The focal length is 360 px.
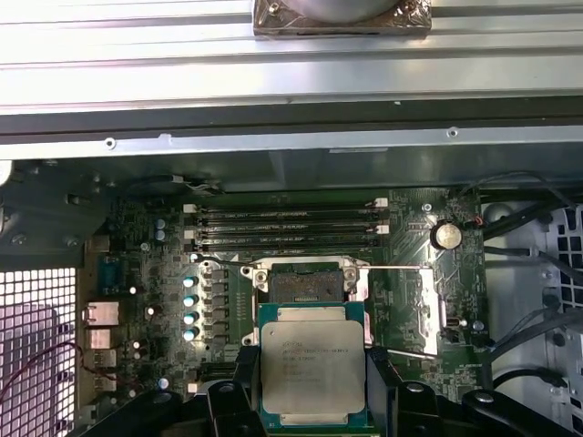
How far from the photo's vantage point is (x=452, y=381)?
0.915 feet

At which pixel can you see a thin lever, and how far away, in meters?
(401, 266), 0.286 meters

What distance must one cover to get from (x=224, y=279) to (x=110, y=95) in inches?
7.72

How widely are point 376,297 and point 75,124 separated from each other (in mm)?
231

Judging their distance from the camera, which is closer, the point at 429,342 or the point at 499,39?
the point at 429,342

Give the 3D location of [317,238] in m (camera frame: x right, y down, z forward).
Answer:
(0.022, 0.012, 0.288)

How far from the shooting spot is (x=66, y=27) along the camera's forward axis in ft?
1.07

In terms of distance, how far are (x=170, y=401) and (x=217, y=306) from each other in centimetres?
18.3

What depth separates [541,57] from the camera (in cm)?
31.7

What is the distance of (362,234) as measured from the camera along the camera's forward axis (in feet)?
0.94

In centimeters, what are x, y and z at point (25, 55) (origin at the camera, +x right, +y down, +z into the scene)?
(-24.0, -15.3, 32.6)

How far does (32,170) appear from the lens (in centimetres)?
17.3

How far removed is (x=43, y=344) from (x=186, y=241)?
111 millimetres

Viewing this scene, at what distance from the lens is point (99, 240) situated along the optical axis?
268 millimetres

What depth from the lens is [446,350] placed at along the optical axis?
281mm

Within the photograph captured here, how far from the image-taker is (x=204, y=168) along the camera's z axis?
0.23 metres

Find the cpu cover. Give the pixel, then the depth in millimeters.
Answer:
[426,306], 278 millimeters

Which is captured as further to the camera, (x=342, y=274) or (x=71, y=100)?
(x=71, y=100)

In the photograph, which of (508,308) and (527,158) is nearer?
(527,158)
